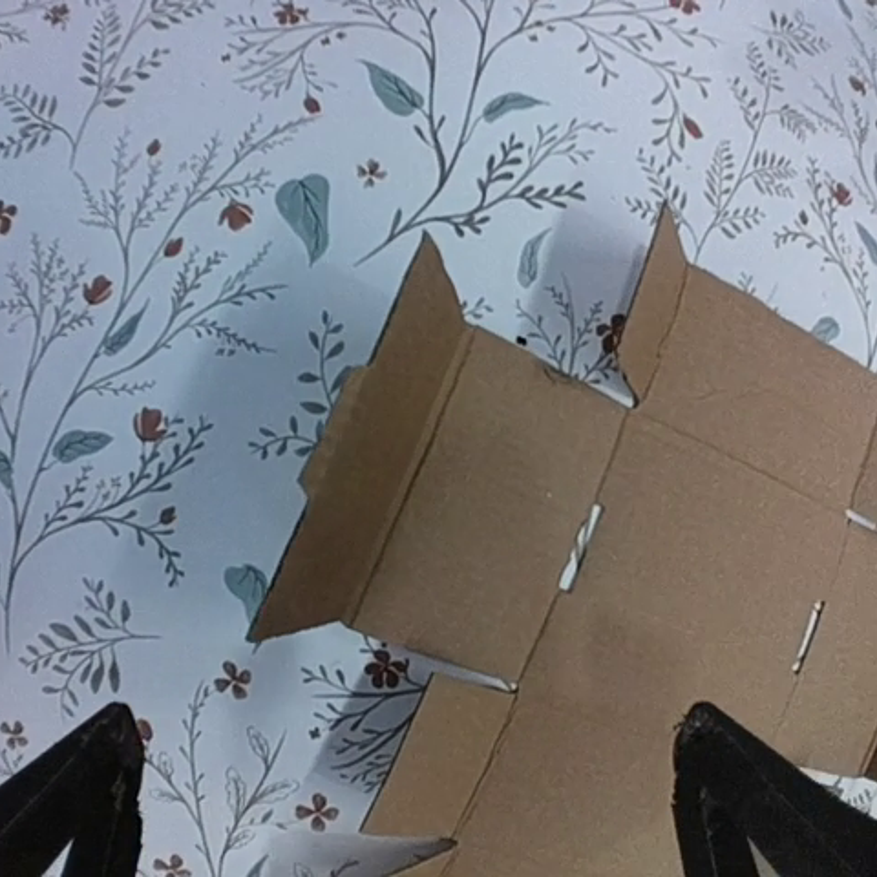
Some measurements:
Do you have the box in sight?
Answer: yes
